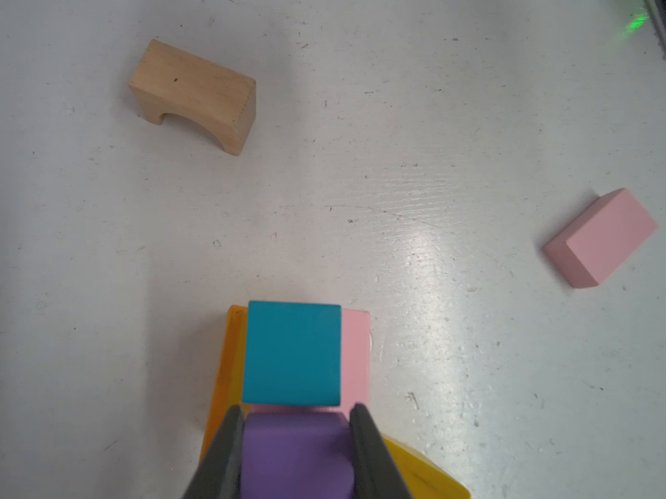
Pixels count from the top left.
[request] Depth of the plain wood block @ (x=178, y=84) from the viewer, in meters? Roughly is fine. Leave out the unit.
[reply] 0.17
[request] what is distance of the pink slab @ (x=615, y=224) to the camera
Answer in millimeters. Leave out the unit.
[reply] 189
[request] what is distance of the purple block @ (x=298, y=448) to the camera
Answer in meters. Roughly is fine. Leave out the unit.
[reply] 0.09
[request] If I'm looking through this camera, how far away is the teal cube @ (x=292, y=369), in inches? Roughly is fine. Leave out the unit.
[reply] 4
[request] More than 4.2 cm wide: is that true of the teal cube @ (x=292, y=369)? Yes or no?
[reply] No.
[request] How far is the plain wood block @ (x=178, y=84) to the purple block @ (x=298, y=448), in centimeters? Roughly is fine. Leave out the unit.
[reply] 16
